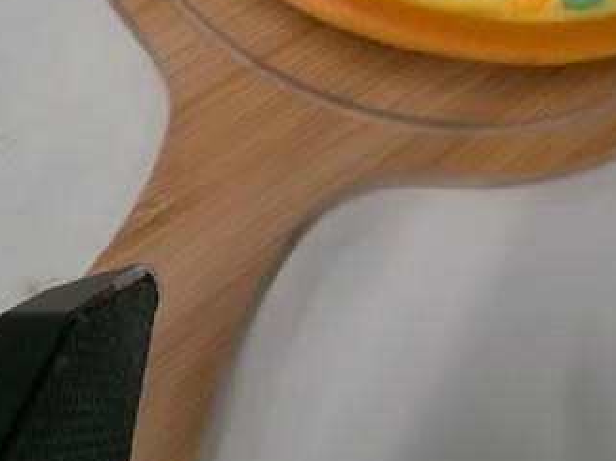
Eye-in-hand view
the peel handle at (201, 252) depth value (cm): 14.7
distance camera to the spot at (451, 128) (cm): 16.0
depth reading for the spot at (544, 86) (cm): 16.3
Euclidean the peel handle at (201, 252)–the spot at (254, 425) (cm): 3.5
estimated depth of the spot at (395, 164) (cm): 15.5
